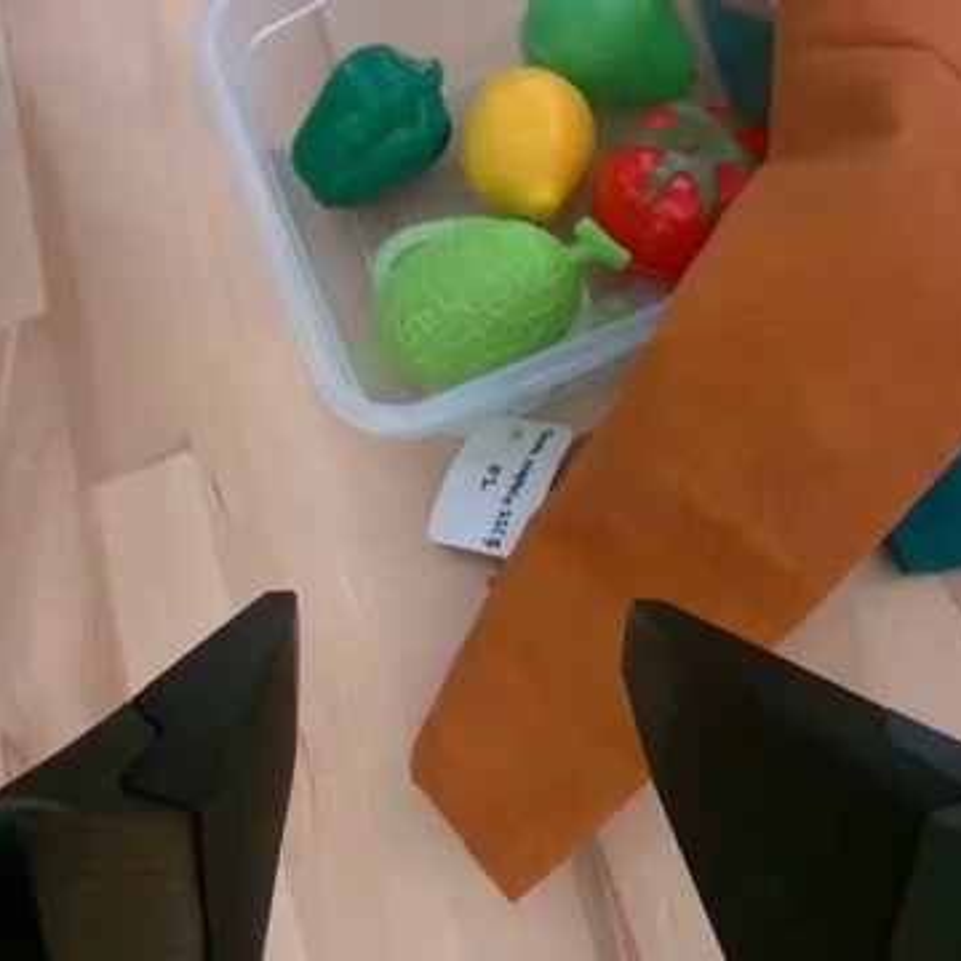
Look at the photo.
Input: in the image, relative to the orange cloth at pixel (898, 257), is the white label at pixel (513, 452) left or right?
Output: left
Input: For reaching the orange cloth at pixel (898, 257), does the white label at pixel (513, 452) go up or down in the picture?
Output: up
Input: Does the dark green pepper at pixel (375, 129) have a width smaller than 3 cm?
Output: no
Input: Which is it in the photo: is the yellow lemon at pixel (529, 116) to the left or to the right of the dark green pepper at pixel (375, 129)?
Output: right
Input: If the white label at pixel (513, 452) were slid to the yellow lemon at pixel (529, 116), which way would it move in the image, down or up?
Output: up
Input: For reaching the dark green pepper at pixel (375, 129), does the white label at pixel (513, 452) go up or down in the picture?
Output: up
